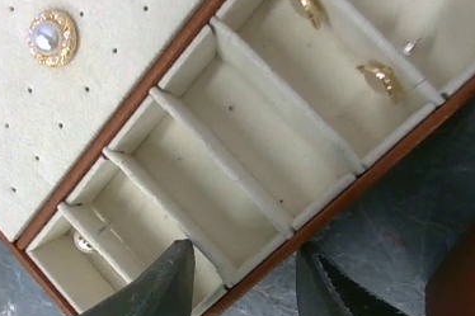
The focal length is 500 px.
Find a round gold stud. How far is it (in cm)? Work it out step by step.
Position in the image: (53, 31)
Endpoints: (52, 10), (52, 66)
Apparent size = 66 - 10 = 56 px
True size ≈ 1.5 cm
Distance = focal length · true size / apparent size = 500 · 1.5 / 56 = 13.4 cm
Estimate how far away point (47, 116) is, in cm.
14.6
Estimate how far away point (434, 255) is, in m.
0.142
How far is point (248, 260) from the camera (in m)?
0.141
